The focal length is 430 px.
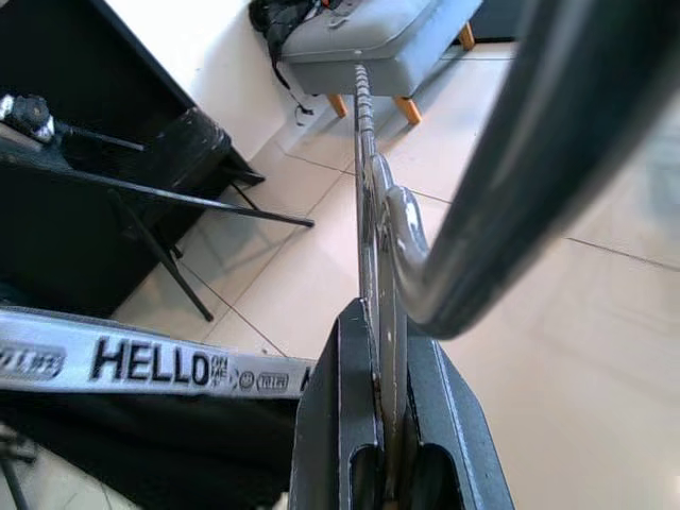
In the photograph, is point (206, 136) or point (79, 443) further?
point (206, 136)

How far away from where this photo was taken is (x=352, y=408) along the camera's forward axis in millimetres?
67

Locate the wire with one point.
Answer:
[367,181]

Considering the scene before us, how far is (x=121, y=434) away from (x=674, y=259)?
88.2cm

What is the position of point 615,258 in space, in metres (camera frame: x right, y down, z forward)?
(0.513, 0.017, 0.786)

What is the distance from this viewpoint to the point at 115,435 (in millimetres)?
249

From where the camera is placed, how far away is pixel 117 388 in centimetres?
24.9

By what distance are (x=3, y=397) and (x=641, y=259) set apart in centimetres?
91.0

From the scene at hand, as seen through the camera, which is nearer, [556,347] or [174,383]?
[174,383]

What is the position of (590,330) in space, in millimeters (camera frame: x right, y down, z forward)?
(444, 144, 751)

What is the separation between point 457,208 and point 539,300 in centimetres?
83.3

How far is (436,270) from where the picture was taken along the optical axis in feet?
0.200

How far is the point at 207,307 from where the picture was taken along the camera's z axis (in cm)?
119.9

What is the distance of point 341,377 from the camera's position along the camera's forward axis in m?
0.072

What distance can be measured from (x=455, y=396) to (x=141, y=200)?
1.047 m

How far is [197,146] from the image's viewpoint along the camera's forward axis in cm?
102.0

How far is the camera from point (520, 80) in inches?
2.09

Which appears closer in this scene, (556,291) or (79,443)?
(79,443)
